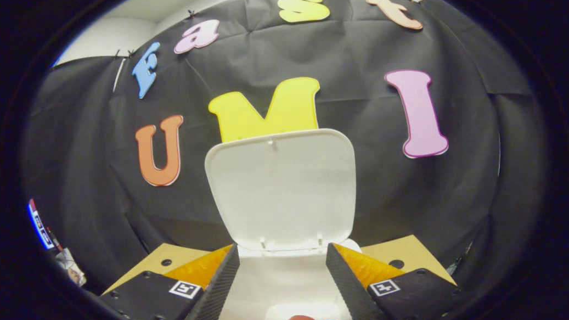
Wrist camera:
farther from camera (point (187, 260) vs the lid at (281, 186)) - Point (187, 260).
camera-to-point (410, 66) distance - 14 inches.
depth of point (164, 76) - 21 inches.
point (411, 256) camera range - 16 inches.
